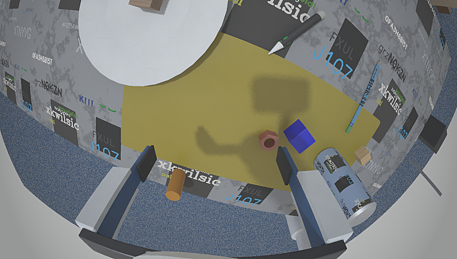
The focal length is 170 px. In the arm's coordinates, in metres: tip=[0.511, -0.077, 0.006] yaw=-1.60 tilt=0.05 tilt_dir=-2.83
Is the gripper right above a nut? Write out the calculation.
Nut: pixel (270, 144)
Going straight down, the gripper lands at: (218, 104)
Gap right in the picture ≈ 0.075 m
Gap up in the picture ≈ -0.059 m
Picture right, in the arm's axes = (cos(yaw), sin(yaw)) = (cos(-1.60), sin(-1.60)) = (-0.029, -1.000)
Picture up, in the arm's axes = (-sin(yaw), cos(yaw)) = (1.000, -0.029)
Move = gap right × picture right + gap up × picture up = 0.075 × (-0.029, -1.000) + (-0.059) × (1.000, -0.029) = (-0.061, -0.073) m
Goal = tip + move = (0.511, -0.077) + (-0.061, -0.073) = (0.450, -0.150) m
Length of the move = √((-0.061)² + (-0.073)²) = 0.095 m
Lined up (within 0.02 m)? 0.095 ≥ 0.02, so no
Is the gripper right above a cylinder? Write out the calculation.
Cylinder: pixel (175, 185)
Going straight down, the gripper lands at: (218, 104)
Gap right in the picture ≈ -0.068 m
Gap up in the picture ≈ -0.114 m
Picture right, in the arm's axes = (cos(yaw), sin(yaw)) = (cos(-1.60), sin(-1.60)) = (-0.029, -1.000)
Picture up, in the arm's axes = (-sin(yaw), cos(yaw)) = (1.000, -0.029)
Move = gap right × picture right + gap up × picture up = -0.068 × (-0.029, -1.000) + (-0.114) × (1.000, -0.029) = (-0.112, 0.071) m
Goal = tip + move = (0.511, -0.077) + (-0.112, 0.071) = (0.399, -0.006) m
Length of the move = √((-0.112)² + 0.071²) = 0.133 m
Lined up (within 0.02 m)? 0.133 ≥ 0.02, so no
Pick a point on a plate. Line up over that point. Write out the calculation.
Plate: pixel (147, 37)
Going straight down, the gripper lands at: (218, 104)
Gap right in the picture ≈ -0.087 m
Gap up in the picture ≈ 0.095 m
Picture right, in the arm's axes = (cos(yaw), sin(yaw)) = (cos(-1.60), sin(-1.60)) = (-0.029, -1.000)
Picture up, in the arm's axes = (-sin(yaw), cos(yaw)) = (1.000, -0.029)
Move = gap right × picture right + gap up × picture up = -0.087 × (-0.029, -1.000) + 0.095 × (1.000, -0.029) = (0.098, 0.084) m
Goal = tip + move = (0.511, -0.077) + (0.098, 0.084) = (0.609, 0.007) m
Length of the move = √(0.098² + 0.084²) = 0.129 m
Lined up already (within 0.02 m)? 0.129 ≥ 0.02, so no
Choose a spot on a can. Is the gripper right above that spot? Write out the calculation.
Can: pixel (345, 186)
Going straight down, the gripper lands at: (218, 104)
Gap right in the picture ≈ 0.172 m
Gap up in the picture ≈ -0.078 m
Picture right, in the arm's axes = (cos(yaw), sin(yaw)) = (cos(-1.60), sin(-1.60)) = (-0.029, -1.000)
Picture up, in the arm's axes = (-sin(yaw), cos(yaw)) = (1.000, -0.029)
Move = gap right × picture right + gap up × picture up = 0.172 × (-0.029, -1.000) + (-0.078) × (1.000, -0.029) = (-0.083, -0.170) m
Goal = tip + move = (0.511, -0.077) + (-0.083, -0.170) = (0.428, -0.247) m
Length of the move = √((-0.083)² + (-0.170)²) = 0.189 m
Lined up (within 0.02 m)? 0.189 ≥ 0.02, so no
